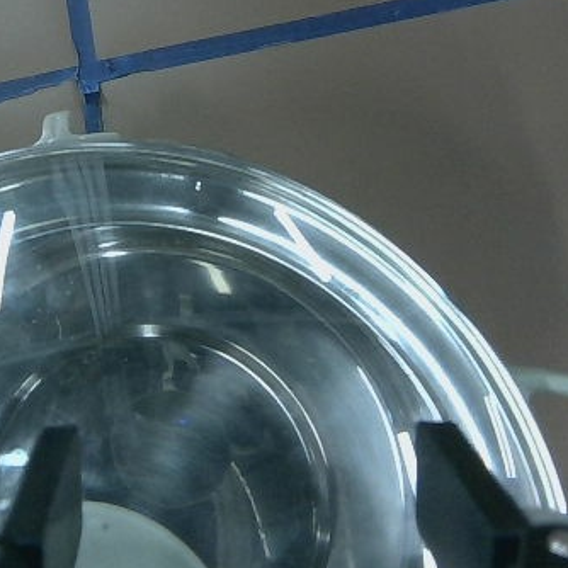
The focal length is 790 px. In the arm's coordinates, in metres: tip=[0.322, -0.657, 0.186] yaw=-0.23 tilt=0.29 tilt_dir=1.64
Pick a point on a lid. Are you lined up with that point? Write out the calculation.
Lid: at (240, 346)
Spot straight below the gripper: (253, 397)
Error right in the image ≈ -0.004 m
Error up in the image ≈ 0.020 m
Image right, in the arm's axes = (cos(yaw), sin(yaw)) = (cos(-0.23), sin(-0.23)) = (0.974, -0.228)
Image up, in the arm's axes = (-sin(yaw), cos(yaw)) = (0.228, 0.974)
Move = error right × image right + error up × image up = -0.004 × (0.974, -0.228) + 0.020 × (0.228, 0.974) = (0.001, 0.020) m
New position = tip + move = (0.322, -0.657) + (0.001, 0.020) = (0.323, -0.637) m
Length of the move = √(0.001² + 0.020²) = 0.02002 m
Lined up (within 0.02 m)? 0.02002 ≥ 0.02, so no
